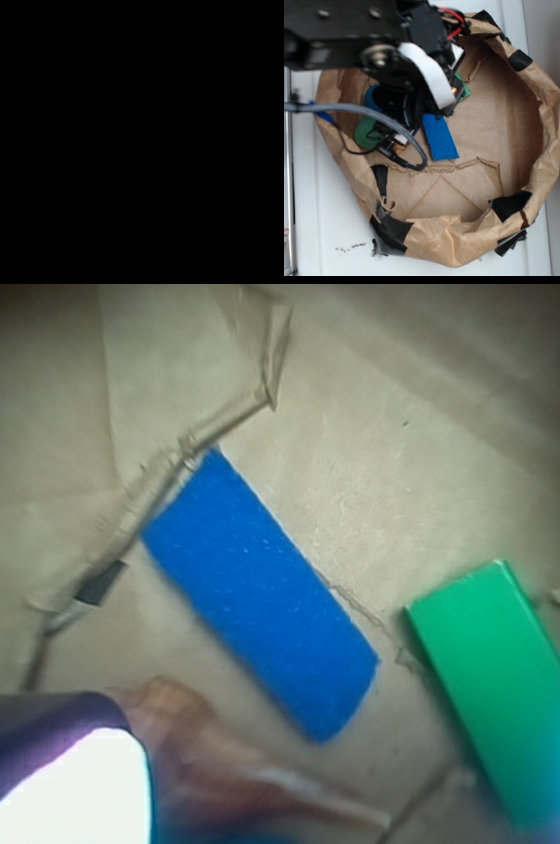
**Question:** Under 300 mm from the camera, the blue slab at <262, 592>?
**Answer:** yes

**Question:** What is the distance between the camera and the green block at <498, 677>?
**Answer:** 138 mm

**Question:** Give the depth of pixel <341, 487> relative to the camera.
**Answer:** 160 mm

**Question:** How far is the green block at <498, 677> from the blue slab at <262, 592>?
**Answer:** 64 mm

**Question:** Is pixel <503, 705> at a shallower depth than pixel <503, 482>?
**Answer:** yes

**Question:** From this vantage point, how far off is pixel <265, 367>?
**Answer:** 163 mm

